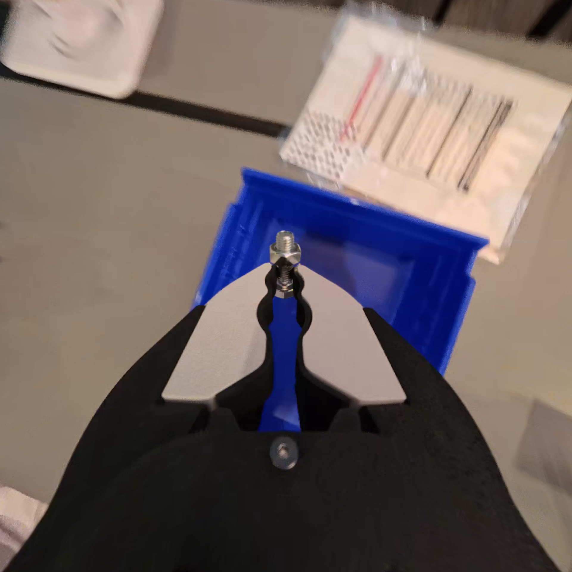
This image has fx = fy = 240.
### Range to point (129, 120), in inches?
13.4 inches

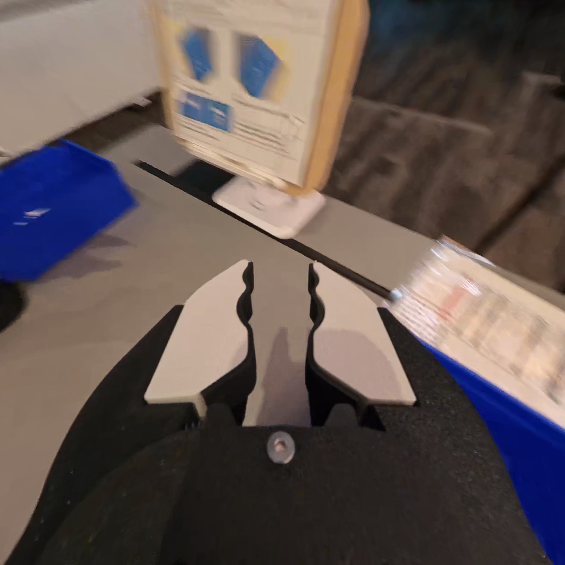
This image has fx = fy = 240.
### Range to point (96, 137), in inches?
88.3 inches

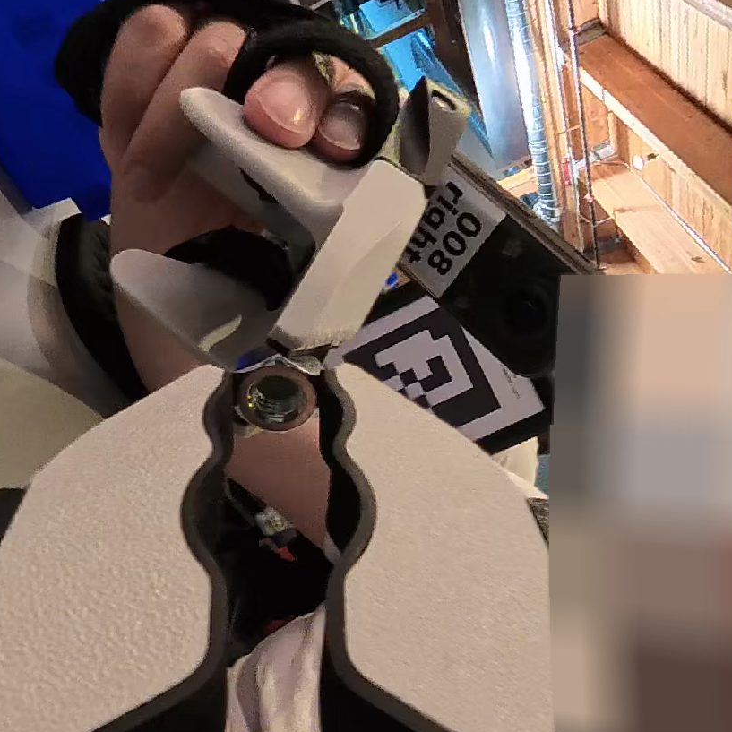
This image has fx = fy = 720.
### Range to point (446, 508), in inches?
3.7 inches

